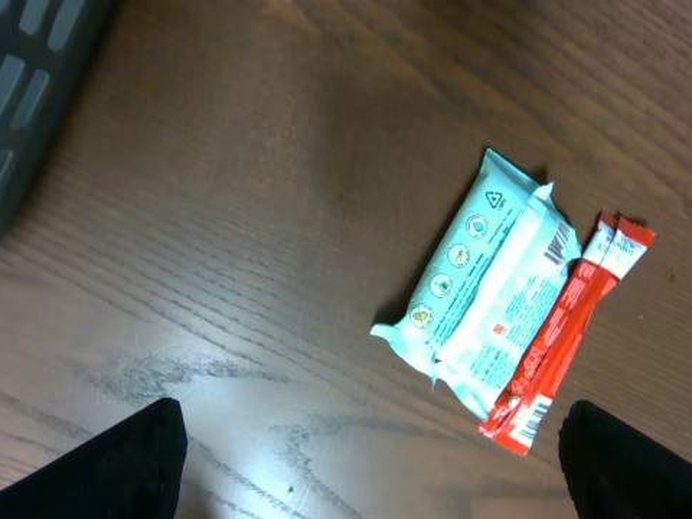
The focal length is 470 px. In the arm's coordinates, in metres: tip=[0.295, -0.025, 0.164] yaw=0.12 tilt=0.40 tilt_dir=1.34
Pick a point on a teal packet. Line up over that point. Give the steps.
Teal packet: pixel (496, 274)
Where the gripper would land: (322, 293)
Gap right in the picture ≈ 0.092 m
Gap up in the picture ≈ 0.014 m
Picture right, in the arm's axes = (cos(yaw), sin(yaw)) = (cos(0.12), sin(0.12)) = (0.993, 0.120)
Picture up, in the arm's axes = (-sin(yaw), cos(yaw)) = (-0.120, 0.993)
Move = gap right · picture right + gap up · picture up = 0.092 · (0.993, 0.120) + 0.014 · (-0.120, 0.993) = (0.090, 0.025) m
Goal = tip + move = (0.295, -0.025) + (0.090, 0.025) = (0.385, 0.000) m
Distance to move = √(0.090² + 0.025²) = 0.093 m
Lined up before moving (within 0.02 m)? 0.093 ≥ 0.02, so no
